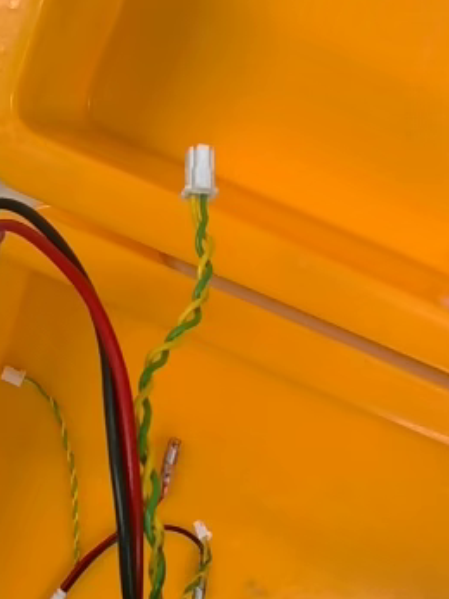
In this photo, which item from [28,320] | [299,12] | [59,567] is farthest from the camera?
[59,567]

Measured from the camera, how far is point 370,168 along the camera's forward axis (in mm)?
236

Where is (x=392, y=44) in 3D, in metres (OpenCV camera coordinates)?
(0.052, -0.079, 0.228)

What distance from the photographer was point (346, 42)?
228mm

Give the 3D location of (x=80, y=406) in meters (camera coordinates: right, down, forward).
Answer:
(-0.055, 0.041, 0.253)

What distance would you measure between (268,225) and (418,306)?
0.045 m

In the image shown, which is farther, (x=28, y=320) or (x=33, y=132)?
(x=28, y=320)

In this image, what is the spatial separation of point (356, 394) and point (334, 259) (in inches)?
1.44

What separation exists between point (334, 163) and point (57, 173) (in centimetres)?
10.1

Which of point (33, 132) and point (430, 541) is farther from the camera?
point (430, 541)

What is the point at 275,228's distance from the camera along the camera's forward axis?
7.44 inches

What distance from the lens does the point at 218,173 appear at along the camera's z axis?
237mm

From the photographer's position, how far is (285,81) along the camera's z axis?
0.231m

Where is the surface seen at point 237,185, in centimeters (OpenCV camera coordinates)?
(0.4, -3.8, 23.7)

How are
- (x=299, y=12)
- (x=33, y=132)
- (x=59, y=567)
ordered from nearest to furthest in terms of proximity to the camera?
(x=33, y=132) → (x=299, y=12) → (x=59, y=567)

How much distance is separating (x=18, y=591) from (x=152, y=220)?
0.609ft

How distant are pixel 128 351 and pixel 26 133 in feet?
0.328

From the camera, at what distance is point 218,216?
6.91 inches

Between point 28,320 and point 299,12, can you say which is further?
point 28,320

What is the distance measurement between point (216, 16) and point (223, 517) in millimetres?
178

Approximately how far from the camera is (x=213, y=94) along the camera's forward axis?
231 millimetres

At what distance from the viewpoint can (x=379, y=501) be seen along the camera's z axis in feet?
0.858

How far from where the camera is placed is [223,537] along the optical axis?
0.867 feet
